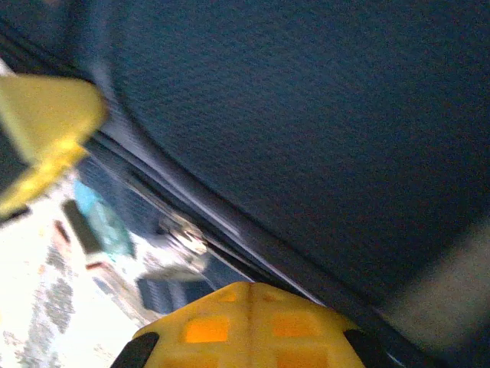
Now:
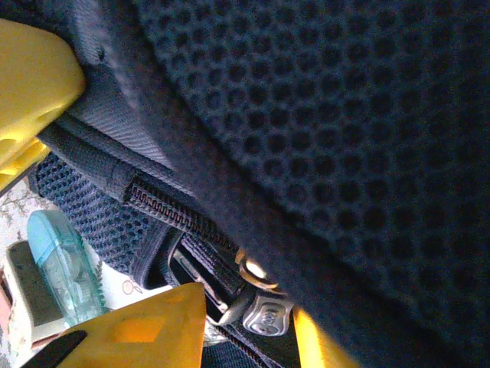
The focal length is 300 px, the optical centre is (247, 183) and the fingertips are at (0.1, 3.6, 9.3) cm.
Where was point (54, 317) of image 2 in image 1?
[97, 249]
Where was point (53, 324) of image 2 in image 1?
[97, 254]
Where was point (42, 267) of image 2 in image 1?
[85, 215]
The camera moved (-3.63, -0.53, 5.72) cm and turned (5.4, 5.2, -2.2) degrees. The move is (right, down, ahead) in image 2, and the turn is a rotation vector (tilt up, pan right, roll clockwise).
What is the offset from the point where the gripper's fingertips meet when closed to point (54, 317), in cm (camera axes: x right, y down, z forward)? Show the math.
In image 1: (97, 249)
Lens distortion: small
With the camera's turn undone = (97, 249) rotated by (-5.4, -5.2, 2.2) degrees = (53, 277)
Parallax in y = 277 - 317 = -40 px
Pixels from centre = 277 - 183 = 94 px
Depth = (focal length * move down - pixels from centre * move ahead) / parallax = (300 * (-0.53) - 94 * 5.72) / (-40) = (-159 - 537.68) / (-40) = -696.68 / (-40) = 17.4 cm
Right of the camera = (x - centre x) * depth / focal length = (54 - 247) * 17.4 / 300 = -11.2 cm
Down from the camera = (y - centre y) * depth / focal length = (317 - 183) * 17.4 / 300 = 7.8 cm
Offset = (right, down, depth) - fingertips = (-11.2, 7.8, 17.4) - (0.1, 3.6, 9.3) = (-11.3, 4.2, 8.1) cm
Would the fingertips close on that exact spot? no
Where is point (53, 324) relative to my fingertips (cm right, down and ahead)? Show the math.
In image 1: (97, 254)
Lens distortion: small
With the camera's turn undone = (97, 254) rotated by (-5.4, -5.2, 2.2) degrees = (53, 282)
Parallax in y = 282 - 324 = -42 px
Pixels from centre = 282 - 183 = 99 px
Depth = (focal length * move down - pixels from centre * move ahead) / parallax = (300 * (-0.53) - 99 * 5.72) / (-42) = (-159 - 566.28) / (-42) = -725.28 / (-42) = 17.3 cm
Right of the camera = (x - centre x) * depth / focal length = (53 - 247) * 17.3 / 300 = -11.2 cm
Down from the camera = (y - centre y) * depth / focal length = (324 - 183) * 17.3 / 300 = 8.1 cm
Offset = (right, down, depth) - fingertips = (-11.2, 8.1, 17.3) - (0.1, 3.6, 9.3) = (-11.3, 4.5, 8.0) cm
Would the fingertips close on that exact spot? no
